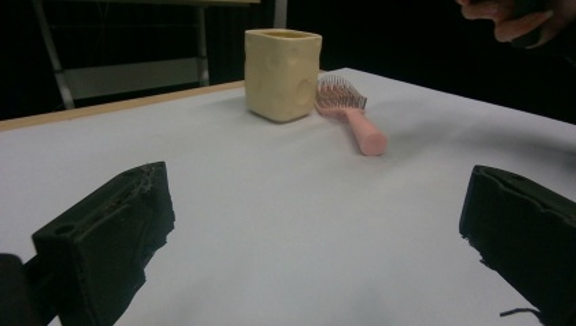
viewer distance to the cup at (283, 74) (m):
0.36
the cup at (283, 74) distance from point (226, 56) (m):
2.06
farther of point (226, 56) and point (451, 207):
point (226, 56)
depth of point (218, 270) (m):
0.19
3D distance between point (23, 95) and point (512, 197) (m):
1.94
